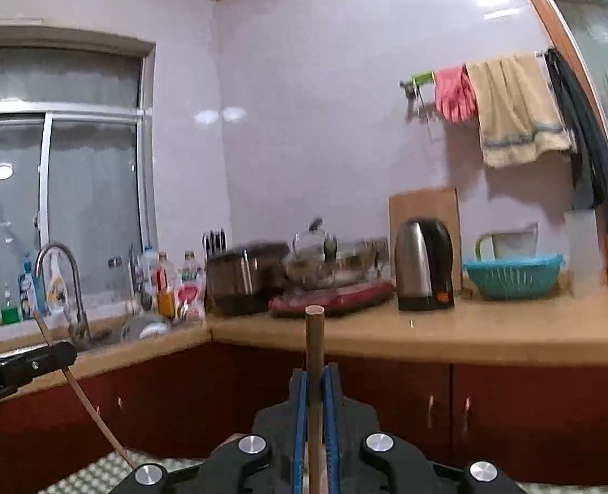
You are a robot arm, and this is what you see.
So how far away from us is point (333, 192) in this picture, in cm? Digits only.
137.4
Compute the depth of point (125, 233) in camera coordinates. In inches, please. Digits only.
60.6
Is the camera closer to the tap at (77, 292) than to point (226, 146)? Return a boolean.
true
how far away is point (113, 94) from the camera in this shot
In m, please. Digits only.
1.553
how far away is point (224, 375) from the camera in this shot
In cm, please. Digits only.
98.1
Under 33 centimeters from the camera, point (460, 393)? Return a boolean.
false
